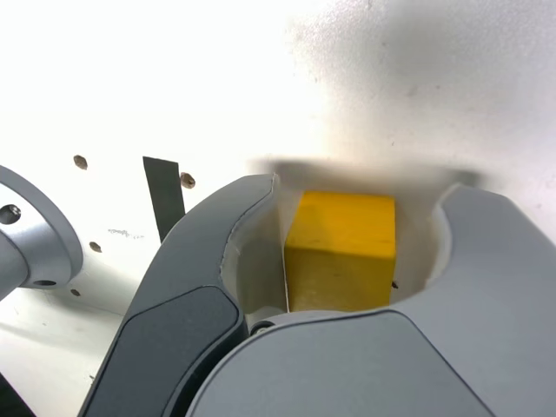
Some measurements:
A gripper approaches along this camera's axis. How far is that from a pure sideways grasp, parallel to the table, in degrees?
52°
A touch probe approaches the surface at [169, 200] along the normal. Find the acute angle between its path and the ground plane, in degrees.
90°
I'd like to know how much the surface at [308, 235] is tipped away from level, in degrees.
88°
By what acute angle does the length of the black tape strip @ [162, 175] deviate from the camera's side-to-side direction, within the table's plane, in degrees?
89°
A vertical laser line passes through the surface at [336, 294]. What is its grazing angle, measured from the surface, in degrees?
86°
